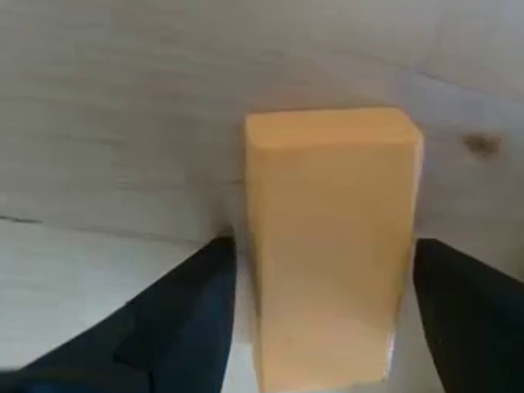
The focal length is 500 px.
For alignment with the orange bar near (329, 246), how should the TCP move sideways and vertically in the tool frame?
Left: 0.2 cm and up: 1.0 cm.

